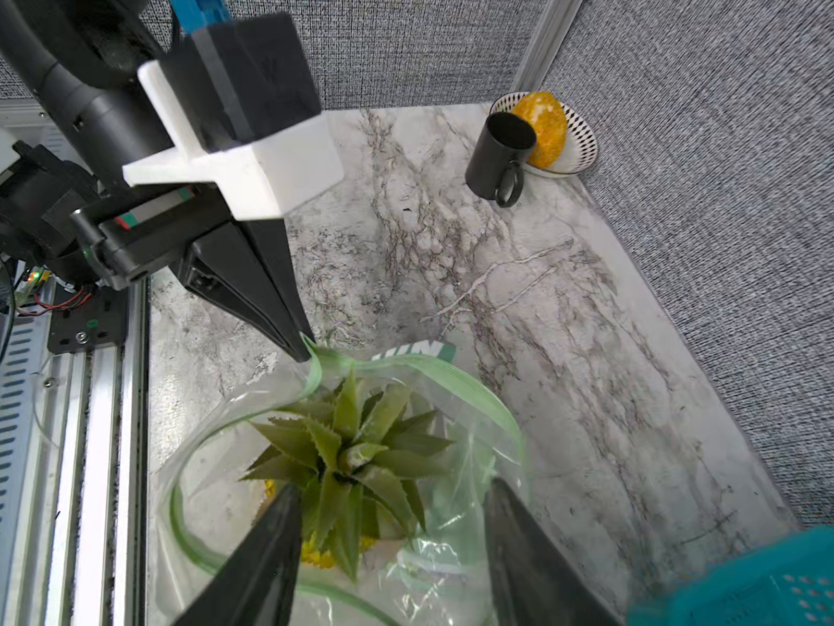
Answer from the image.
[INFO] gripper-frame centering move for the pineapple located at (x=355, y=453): Left by 21 mm, down by 48 mm
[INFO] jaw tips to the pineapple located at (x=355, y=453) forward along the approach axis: 59 mm
